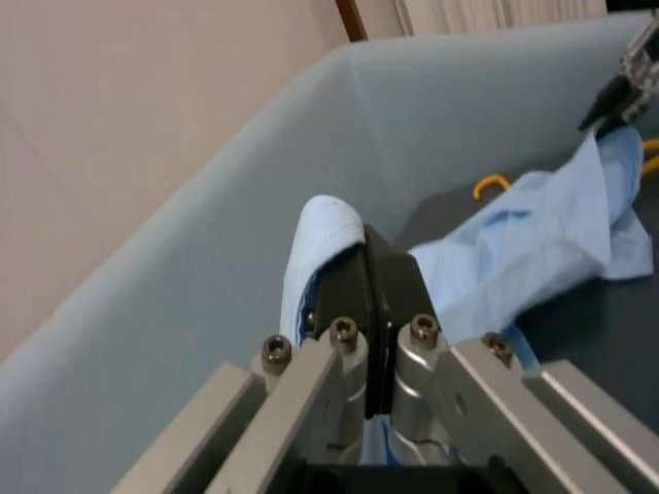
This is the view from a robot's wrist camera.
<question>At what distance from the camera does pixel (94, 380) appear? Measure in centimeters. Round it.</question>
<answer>Somewhere near 42 centimeters.</answer>
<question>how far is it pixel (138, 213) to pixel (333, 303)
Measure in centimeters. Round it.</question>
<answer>Estimated: 54 centimeters.</answer>
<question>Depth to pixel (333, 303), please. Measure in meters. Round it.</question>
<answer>Close to 0.12 meters.</answer>
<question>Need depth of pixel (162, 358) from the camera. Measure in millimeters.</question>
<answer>The camera is 477 millimeters from pixel (162, 358).</answer>
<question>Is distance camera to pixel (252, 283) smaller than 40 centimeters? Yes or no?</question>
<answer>No.</answer>
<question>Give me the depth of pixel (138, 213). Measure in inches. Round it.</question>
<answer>The depth is 22 inches.</answer>
